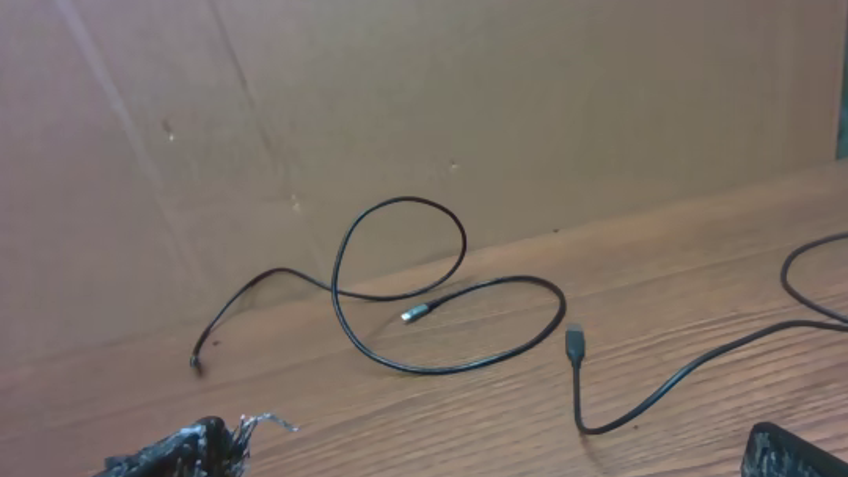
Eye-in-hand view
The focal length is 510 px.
How far ahead of the fingertips, along the gripper's axis, is the small plug located at (573, 331)? In centimeters, please. About 29.4 centimetres.
left/right distance from the fingertips to the small plug located at (573, 331)
In centimeters, please. Right: 6.2 centimetres.
